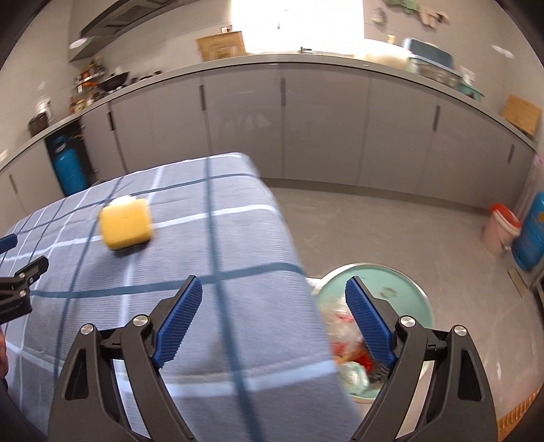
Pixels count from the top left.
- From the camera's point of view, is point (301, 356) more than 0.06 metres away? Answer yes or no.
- Yes.
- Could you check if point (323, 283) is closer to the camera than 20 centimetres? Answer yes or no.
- No.
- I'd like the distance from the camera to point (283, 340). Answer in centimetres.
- 14.4 centimetres.
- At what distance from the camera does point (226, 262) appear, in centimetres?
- 21.0 centimetres.
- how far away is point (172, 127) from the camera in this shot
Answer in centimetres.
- 108.4 centimetres.
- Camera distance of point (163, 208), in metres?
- 0.290 metres.
